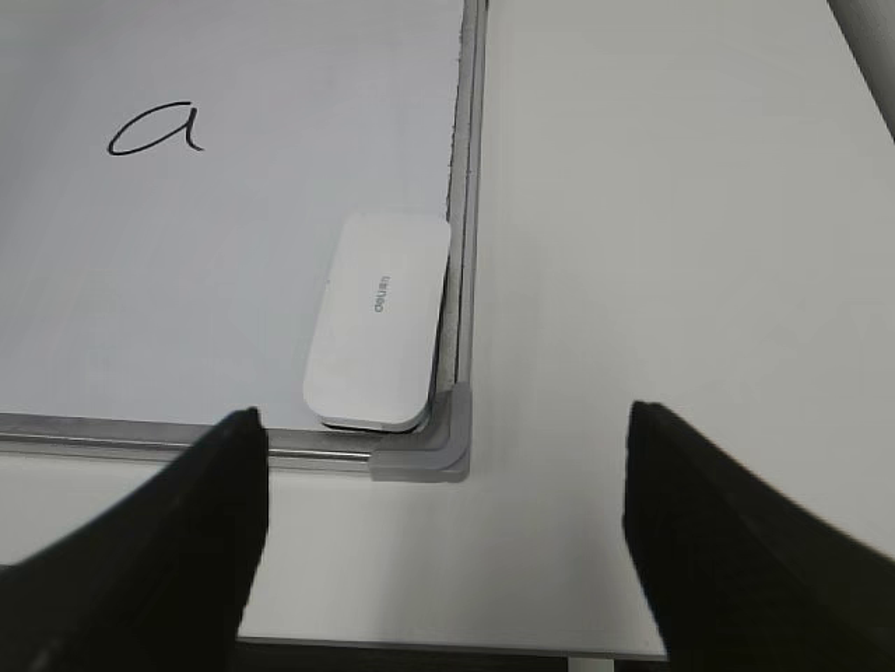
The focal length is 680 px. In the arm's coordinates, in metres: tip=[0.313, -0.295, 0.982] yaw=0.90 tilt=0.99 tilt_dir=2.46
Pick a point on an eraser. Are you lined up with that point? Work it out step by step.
Eraser: pixel (381, 321)
Spot straight below the gripper: (429, 624)
Error right in the image ≈ -0.024 m
Error up in the image ≈ 0.135 m
Image right, in the arm's axes = (cos(yaw), sin(yaw)) = (cos(0.90), sin(0.90)) = (0.622, 0.783)
Image up, in the arm's axes = (-sin(yaw), cos(yaw)) = (-0.783, 0.622)
Move = error right × image right + error up × image up = -0.024 × (0.622, 0.783) + 0.135 × (-0.783, 0.622) = (-0.121, 0.065) m
Target = tip + move = (0.313, -0.295) + (-0.121, 0.065) = (0.192, -0.230) m
Length of the move = √((-0.121)² + 0.065²) = 0.137 m
Lined up (within 0.02 m)? 0.137 ≥ 0.02, so no
